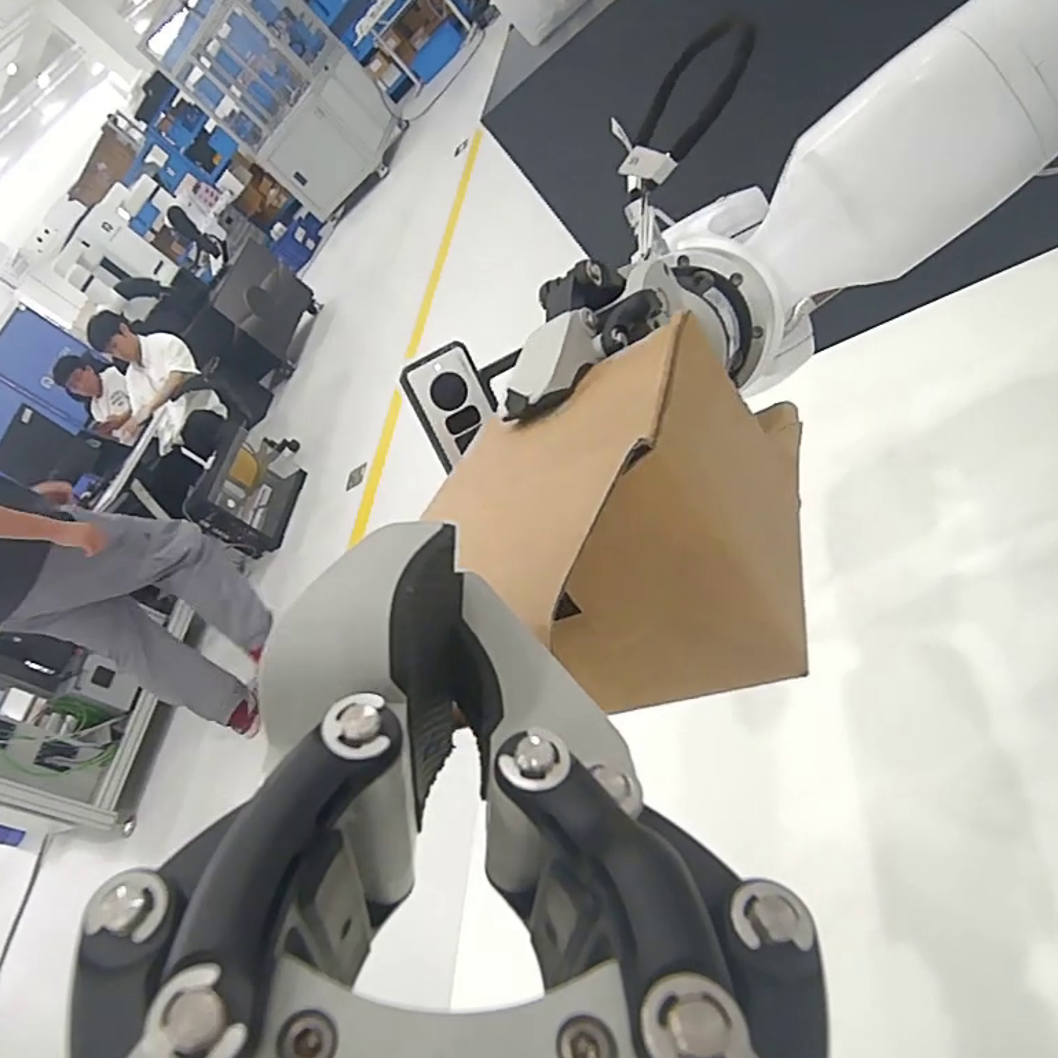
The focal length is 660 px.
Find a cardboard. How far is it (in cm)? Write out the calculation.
Position in the image: (678, 600)
Endpoints: (553, 412), (807, 666)
Size in the image = √((807 − 553)² + (666 − 412)²) = 359 px
Real size ≈ 9.6 cm
Distance from the camera = focal length × real size ÷ size in the image = 660 × 9.6 ÷ 359 = 17.6 cm
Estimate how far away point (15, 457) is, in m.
2.95
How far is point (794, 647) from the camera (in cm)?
16.6
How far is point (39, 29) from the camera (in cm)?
599.9
